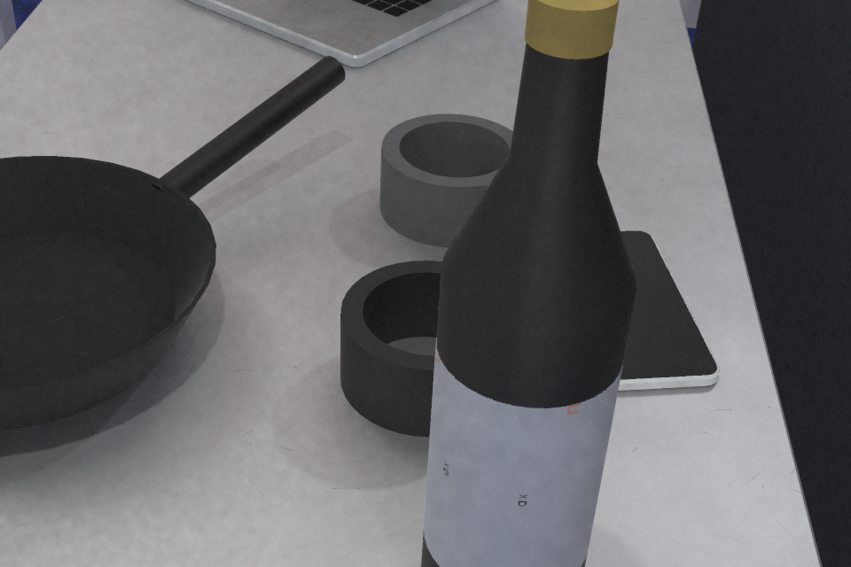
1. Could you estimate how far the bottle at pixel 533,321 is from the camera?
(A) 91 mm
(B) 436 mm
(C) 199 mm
(B)
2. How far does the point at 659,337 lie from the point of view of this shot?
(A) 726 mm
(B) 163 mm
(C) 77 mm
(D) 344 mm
(A)
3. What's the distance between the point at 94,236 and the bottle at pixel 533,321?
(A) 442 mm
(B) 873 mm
(A)
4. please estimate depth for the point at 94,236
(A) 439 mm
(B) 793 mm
(B)
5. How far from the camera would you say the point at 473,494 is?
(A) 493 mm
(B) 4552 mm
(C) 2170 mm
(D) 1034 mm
(A)
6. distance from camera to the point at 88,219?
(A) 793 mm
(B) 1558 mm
(A)
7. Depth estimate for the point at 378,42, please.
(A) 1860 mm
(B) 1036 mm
(B)
